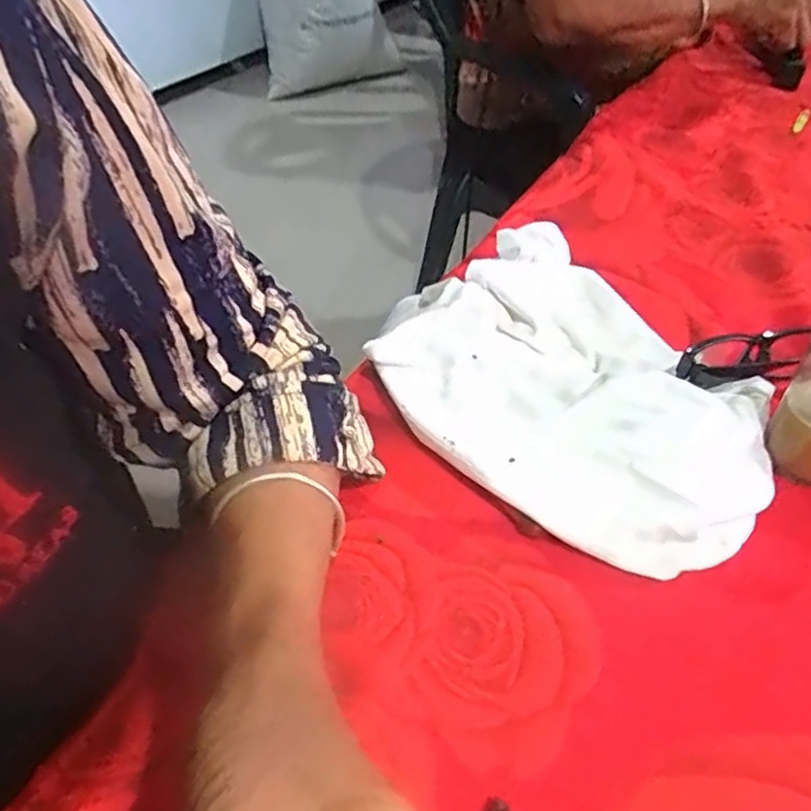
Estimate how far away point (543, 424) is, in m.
0.362
